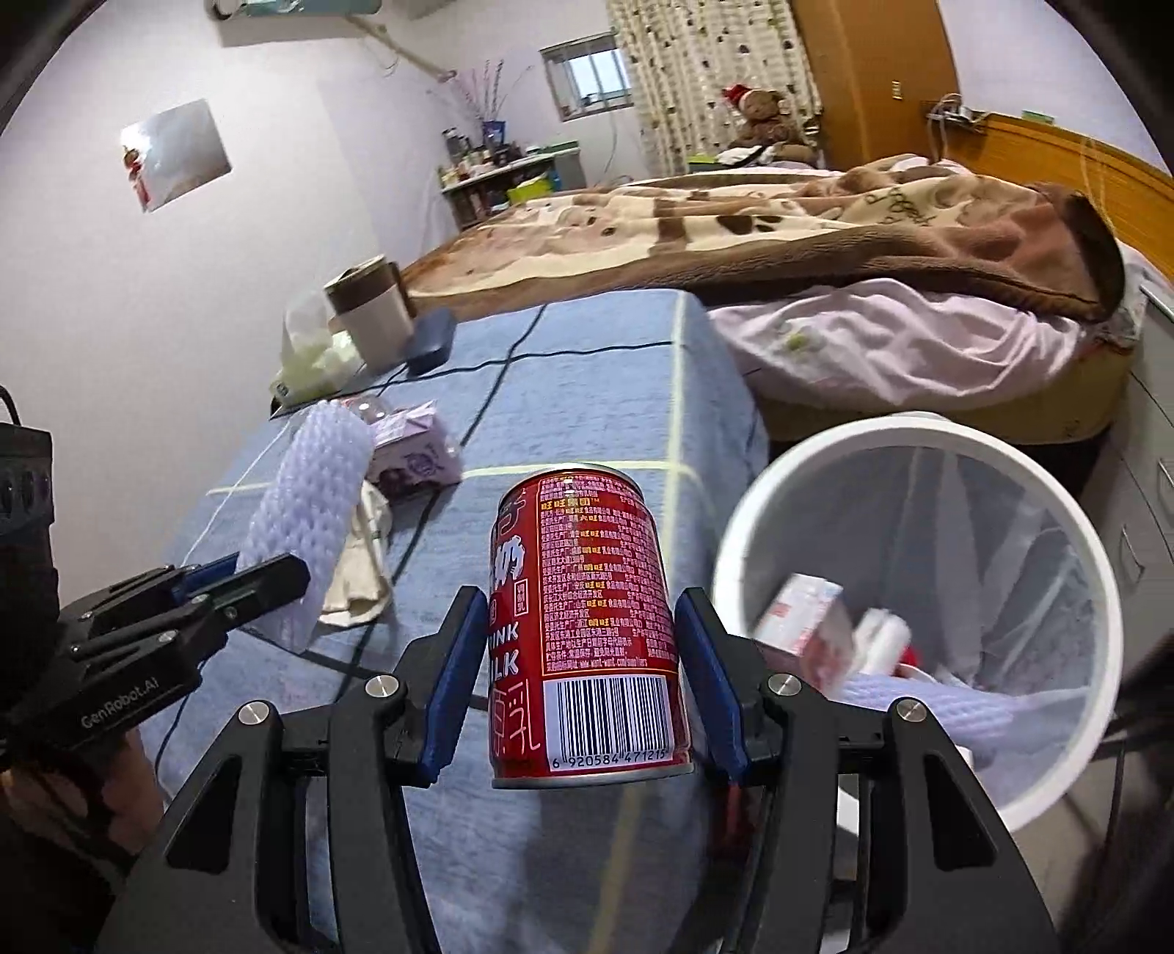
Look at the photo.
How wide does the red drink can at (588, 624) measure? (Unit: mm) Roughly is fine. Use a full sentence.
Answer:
The real-world width of the red drink can at (588, 624) is close to 46 mm.
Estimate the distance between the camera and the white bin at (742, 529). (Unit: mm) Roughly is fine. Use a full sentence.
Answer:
Seen from the camera, the white bin at (742, 529) lies at a depth of 210 mm.
